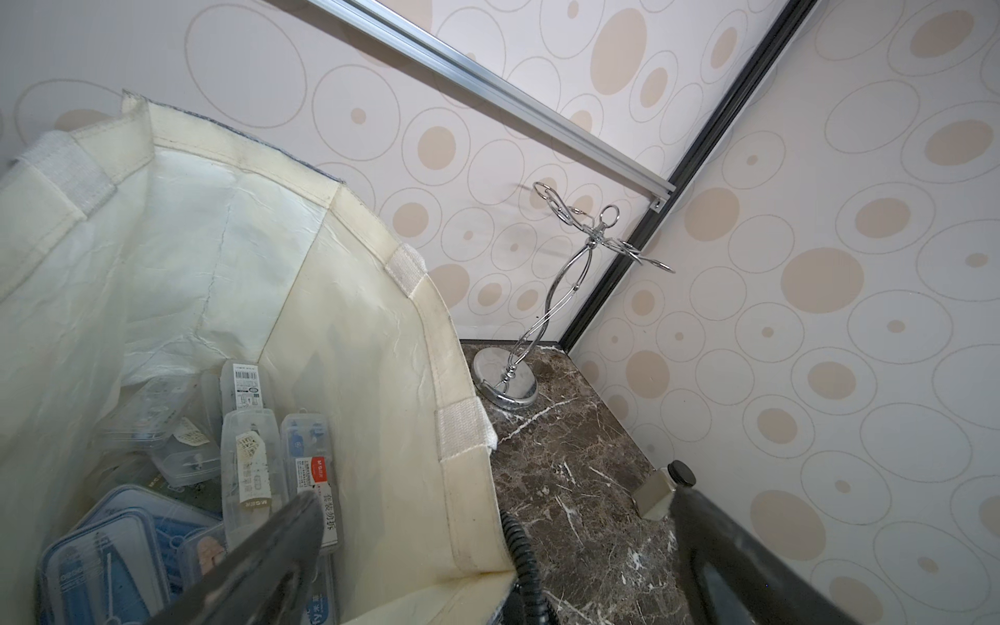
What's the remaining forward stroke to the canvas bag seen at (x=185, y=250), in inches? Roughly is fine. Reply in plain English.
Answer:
Along the tool axis, the canvas bag seen at (x=185, y=250) sits beyond the tool tip by 10 in.
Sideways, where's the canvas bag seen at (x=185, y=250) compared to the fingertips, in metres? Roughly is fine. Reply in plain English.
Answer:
The horizontal offset in the image from the tool tip to the canvas bag seen at (x=185, y=250) is 0.28 m to the left.
